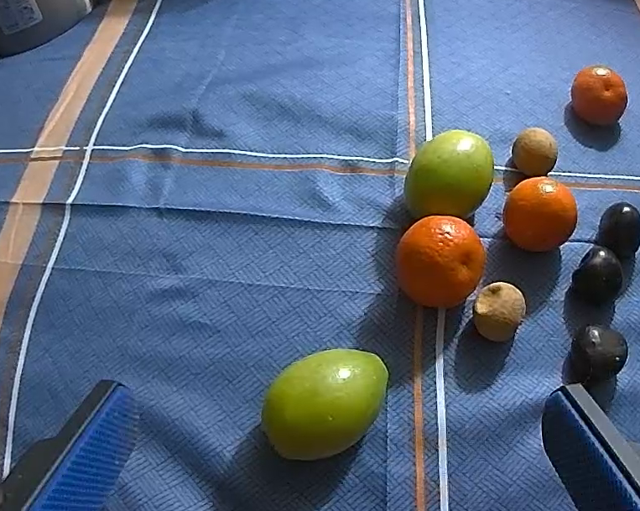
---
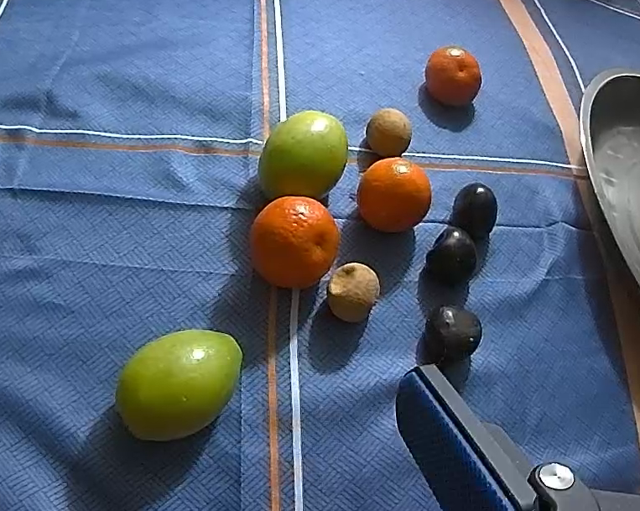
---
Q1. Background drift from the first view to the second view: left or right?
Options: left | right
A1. left

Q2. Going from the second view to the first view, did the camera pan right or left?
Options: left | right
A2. left

